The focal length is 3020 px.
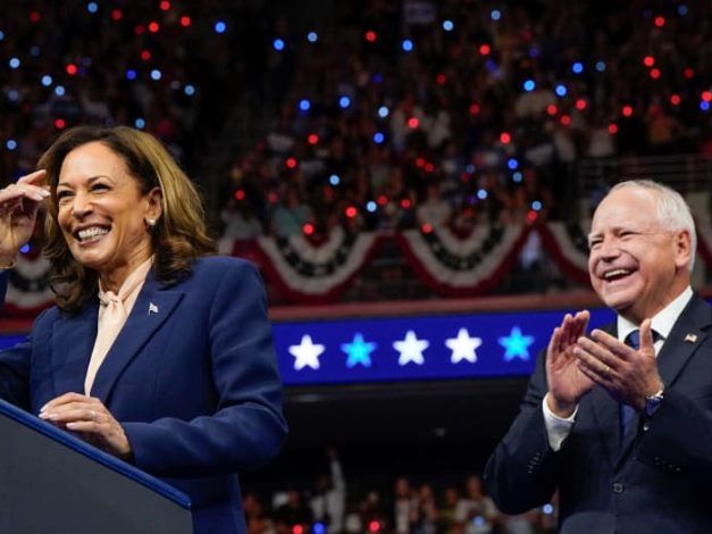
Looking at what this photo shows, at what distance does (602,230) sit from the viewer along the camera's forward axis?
5.96 metres

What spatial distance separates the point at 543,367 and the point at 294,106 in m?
18.5

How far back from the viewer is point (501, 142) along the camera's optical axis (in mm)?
22318

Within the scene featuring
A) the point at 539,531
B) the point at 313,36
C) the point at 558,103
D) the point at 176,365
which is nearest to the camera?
the point at 176,365

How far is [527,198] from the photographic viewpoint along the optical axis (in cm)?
2131

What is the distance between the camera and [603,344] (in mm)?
5261

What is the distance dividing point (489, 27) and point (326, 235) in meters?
4.83

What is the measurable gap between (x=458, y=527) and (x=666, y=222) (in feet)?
45.6

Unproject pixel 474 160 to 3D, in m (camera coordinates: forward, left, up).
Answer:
(22.14, -0.87, 0.78)

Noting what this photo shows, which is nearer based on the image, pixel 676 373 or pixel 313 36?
pixel 676 373

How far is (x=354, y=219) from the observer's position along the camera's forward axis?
21300 mm

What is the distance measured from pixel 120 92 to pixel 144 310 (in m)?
20.0

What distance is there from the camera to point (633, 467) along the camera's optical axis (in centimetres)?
573

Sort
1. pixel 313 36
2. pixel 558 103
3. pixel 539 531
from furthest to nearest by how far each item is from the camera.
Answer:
pixel 313 36, pixel 558 103, pixel 539 531

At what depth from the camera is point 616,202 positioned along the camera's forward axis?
236 inches

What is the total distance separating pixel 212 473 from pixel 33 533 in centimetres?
106

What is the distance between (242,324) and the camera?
5131mm

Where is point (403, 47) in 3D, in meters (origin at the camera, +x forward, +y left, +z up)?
(26.08, -0.41, 1.90)

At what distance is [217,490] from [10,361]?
59 centimetres

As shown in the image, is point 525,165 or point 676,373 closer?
point 676,373

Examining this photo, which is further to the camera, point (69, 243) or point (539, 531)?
point (539, 531)

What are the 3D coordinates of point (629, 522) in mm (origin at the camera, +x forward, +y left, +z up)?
(5693, -516, -480)

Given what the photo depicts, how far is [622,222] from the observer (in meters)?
5.93
